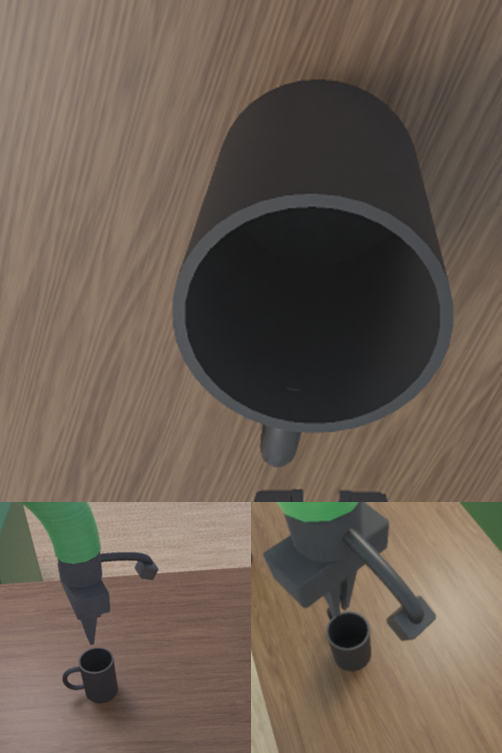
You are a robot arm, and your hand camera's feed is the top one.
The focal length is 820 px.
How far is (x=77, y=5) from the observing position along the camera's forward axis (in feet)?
0.813

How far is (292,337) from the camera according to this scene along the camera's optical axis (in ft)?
0.774

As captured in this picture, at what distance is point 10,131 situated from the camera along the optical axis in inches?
10.56

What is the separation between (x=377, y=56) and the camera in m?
0.246

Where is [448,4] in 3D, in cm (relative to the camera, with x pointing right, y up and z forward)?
(5.8, 7.2, 23.7)

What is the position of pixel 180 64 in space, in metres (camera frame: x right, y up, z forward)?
(-0.021, 0.057, 0.253)

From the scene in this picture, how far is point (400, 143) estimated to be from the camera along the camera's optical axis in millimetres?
229

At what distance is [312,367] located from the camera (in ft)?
0.733

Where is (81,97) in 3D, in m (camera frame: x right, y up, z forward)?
(-0.053, 0.048, 0.261)

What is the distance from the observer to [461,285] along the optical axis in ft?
0.918

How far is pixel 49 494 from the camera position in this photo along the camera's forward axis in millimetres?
341

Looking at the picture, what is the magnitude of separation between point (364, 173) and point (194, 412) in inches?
6.19

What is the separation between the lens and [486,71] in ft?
0.805
